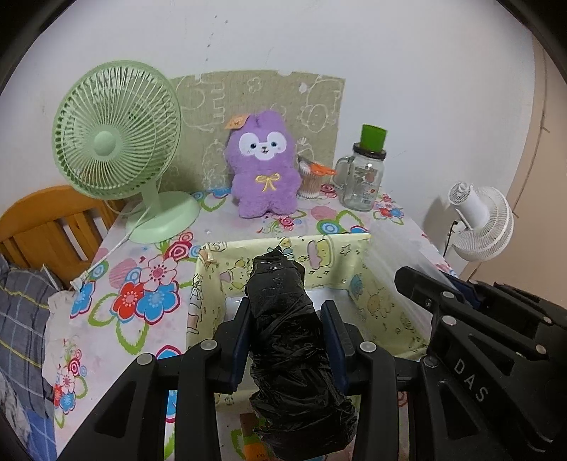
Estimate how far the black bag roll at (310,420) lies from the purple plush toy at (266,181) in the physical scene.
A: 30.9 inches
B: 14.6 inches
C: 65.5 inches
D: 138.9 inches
B
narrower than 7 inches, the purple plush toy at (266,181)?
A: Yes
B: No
A
